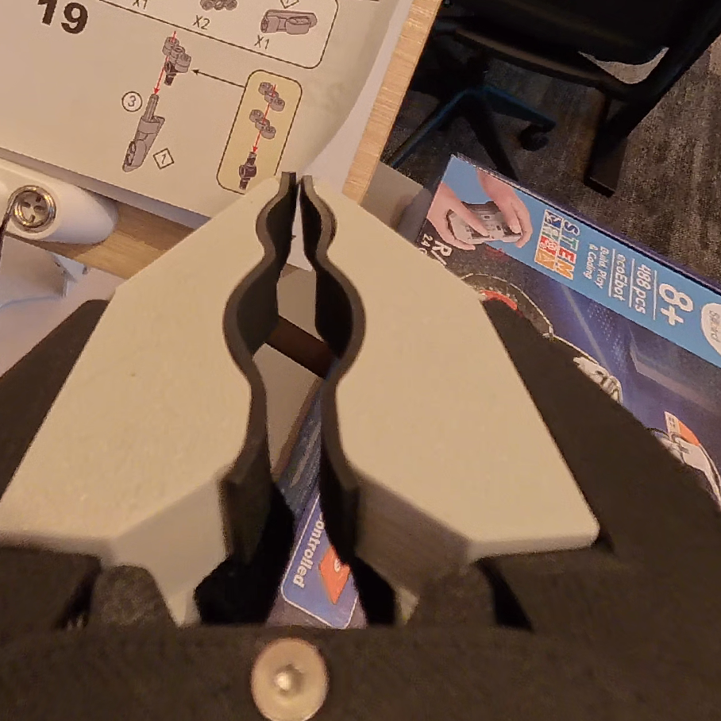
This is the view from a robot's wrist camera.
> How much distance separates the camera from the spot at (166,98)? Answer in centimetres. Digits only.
14.8
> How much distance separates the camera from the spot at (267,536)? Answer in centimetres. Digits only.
29.0
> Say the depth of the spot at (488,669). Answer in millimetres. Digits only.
57
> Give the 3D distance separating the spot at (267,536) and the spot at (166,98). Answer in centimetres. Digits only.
19.7
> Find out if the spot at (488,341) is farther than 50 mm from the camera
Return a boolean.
true
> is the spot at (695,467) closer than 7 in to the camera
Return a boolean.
false
